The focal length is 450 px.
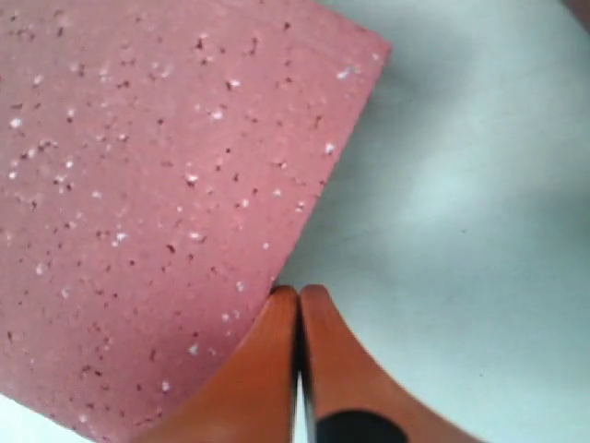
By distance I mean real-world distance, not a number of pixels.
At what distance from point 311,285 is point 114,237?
4.9cm

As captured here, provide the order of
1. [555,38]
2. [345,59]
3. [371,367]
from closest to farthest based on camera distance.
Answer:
[371,367], [345,59], [555,38]

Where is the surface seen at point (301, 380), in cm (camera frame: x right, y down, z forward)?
(0.2, 4.2, 10.6)

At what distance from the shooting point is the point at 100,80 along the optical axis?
103mm

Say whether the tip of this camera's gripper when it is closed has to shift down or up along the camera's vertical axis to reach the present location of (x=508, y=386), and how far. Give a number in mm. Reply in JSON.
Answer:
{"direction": "down", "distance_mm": 31}

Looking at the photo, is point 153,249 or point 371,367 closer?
point 371,367

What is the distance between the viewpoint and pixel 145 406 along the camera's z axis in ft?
0.373

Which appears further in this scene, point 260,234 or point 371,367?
point 260,234

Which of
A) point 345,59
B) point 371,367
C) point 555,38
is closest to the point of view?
point 371,367

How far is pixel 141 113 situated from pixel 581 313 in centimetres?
15.3

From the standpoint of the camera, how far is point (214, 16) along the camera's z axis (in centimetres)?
10.0

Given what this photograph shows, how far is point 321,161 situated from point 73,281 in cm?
6.6

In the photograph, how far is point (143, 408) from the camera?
0.373ft

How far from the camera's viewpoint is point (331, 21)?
0.327 feet

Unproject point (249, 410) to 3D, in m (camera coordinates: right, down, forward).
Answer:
(-0.006, 0.030, 0.066)

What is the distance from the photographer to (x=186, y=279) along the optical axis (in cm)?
10.9

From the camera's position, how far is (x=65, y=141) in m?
0.105

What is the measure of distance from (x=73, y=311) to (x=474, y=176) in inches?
4.98

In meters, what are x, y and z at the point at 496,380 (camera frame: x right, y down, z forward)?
(0.069, 0.061, 0.157)

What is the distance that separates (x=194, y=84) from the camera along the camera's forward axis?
102 millimetres

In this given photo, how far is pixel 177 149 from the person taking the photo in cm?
10.4

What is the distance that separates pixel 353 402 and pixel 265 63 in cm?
7.1

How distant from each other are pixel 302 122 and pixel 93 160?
0.161 feet

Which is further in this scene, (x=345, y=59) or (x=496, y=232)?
(x=496, y=232)

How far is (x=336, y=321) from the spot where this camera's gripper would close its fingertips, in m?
0.026

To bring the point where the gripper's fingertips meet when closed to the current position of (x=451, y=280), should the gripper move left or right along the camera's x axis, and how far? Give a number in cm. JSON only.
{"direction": "right", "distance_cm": 5.2}

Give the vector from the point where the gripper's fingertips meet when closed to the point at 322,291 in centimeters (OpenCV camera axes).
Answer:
(0.5, -1.0, -0.8)
